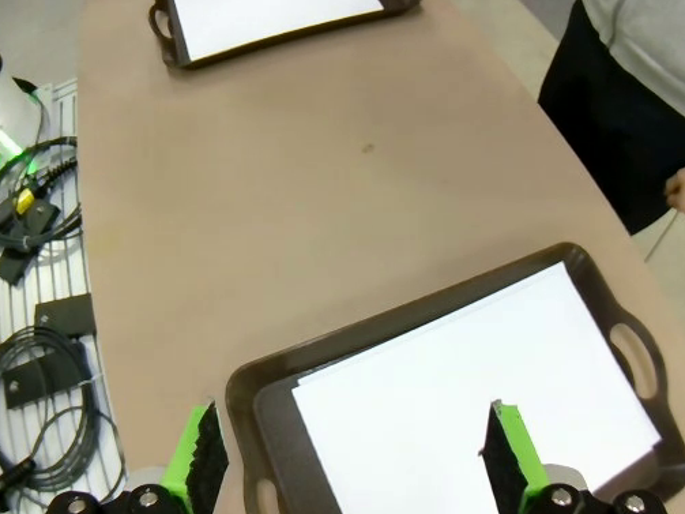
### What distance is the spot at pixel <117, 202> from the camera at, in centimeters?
56.0 centimeters

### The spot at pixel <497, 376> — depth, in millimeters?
443 millimeters

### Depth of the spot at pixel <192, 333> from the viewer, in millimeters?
484 millimeters

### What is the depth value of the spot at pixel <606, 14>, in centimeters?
55.0 centimeters

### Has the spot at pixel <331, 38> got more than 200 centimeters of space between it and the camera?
No

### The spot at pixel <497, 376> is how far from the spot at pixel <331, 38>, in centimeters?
51.3 centimeters

